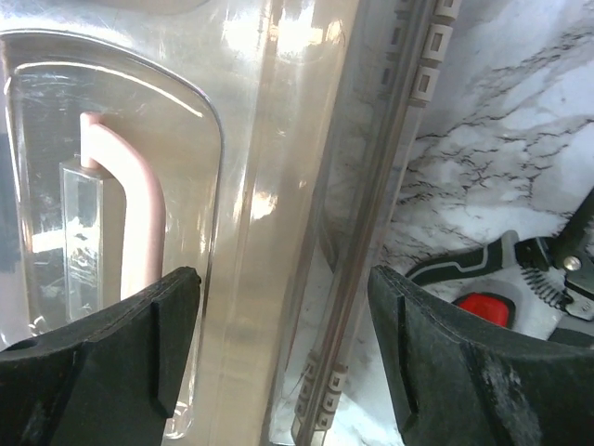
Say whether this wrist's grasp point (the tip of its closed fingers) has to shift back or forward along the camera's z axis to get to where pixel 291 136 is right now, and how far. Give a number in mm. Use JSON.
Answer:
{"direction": "back", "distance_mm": 27}

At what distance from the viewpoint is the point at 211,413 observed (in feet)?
0.546

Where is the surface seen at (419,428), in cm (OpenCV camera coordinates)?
(3.0, 5.1, 9.1)

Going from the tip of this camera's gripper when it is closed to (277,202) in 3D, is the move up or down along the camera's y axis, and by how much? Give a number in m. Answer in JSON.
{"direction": "up", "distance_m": 0.028}

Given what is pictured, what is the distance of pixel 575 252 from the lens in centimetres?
19.4

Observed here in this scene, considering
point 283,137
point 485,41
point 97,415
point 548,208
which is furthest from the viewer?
point 485,41

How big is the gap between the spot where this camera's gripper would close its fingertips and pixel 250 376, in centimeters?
4.9

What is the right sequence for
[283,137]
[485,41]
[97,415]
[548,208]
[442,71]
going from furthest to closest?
[442,71]
[485,41]
[548,208]
[283,137]
[97,415]

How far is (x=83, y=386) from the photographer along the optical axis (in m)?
0.069

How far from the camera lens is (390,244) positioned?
0.306 meters

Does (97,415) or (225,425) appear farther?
(225,425)

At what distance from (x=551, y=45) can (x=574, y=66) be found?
1.9 centimetres

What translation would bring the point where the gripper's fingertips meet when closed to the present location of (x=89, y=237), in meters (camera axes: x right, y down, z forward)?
(-0.093, -0.014, 0.021)

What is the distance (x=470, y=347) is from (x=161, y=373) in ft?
0.279

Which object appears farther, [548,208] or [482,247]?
[482,247]

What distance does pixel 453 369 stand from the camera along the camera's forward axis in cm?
7.1

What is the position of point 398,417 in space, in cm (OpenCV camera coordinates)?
(3.0, 5.9, 11.1)

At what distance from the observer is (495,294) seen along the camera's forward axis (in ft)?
0.746

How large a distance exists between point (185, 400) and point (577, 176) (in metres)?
0.233

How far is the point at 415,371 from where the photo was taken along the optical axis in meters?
0.094

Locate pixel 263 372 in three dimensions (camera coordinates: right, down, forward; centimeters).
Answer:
(-1.6, 6.3, 15.6)

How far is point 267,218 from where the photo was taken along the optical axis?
0.131m

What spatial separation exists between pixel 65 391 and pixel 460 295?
9.77 inches

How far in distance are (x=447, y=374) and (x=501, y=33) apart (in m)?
0.232

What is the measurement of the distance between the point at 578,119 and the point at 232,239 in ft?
0.640

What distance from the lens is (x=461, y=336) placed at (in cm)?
7.5

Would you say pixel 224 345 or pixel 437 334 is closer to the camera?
pixel 437 334
